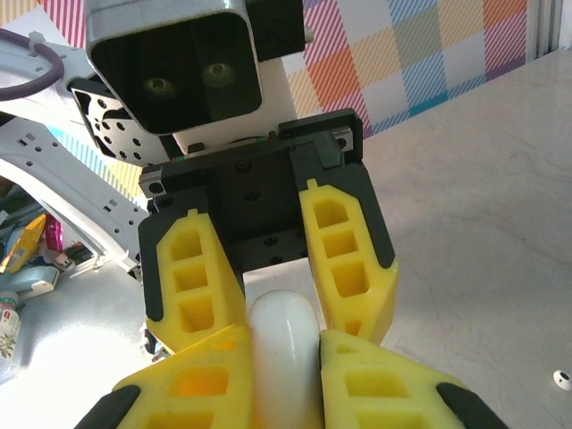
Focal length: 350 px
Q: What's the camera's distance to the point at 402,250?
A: The point at 402,250 sits about 46.3 cm away.
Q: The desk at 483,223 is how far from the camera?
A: Close to 44.4 cm.
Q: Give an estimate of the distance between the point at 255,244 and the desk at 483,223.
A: Around 38.8 cm.
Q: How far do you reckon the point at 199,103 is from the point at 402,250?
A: About 40.7 cm, straight-line.
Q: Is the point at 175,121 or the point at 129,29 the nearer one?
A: The point at 129,29, I think.
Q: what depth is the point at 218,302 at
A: It's 10.9 cm away.
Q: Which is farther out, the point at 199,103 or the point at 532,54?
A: The point at 532,54 is farther.
